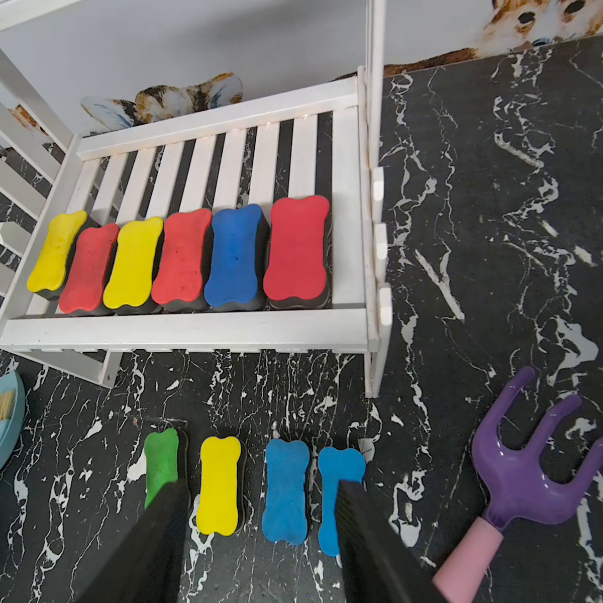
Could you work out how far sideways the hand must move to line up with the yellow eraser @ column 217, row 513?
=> 1.5 inches left.
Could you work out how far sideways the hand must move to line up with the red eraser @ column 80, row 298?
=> 5.2 inches left.
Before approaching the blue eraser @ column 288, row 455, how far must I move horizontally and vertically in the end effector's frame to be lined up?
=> 0.8 inches right / 5.8 inches down.
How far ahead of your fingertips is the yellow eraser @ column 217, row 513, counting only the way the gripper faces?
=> 4.7 inches.
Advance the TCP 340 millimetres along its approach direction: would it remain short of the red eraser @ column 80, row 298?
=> No.
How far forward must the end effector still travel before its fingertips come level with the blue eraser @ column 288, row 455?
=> 5.6 inches.
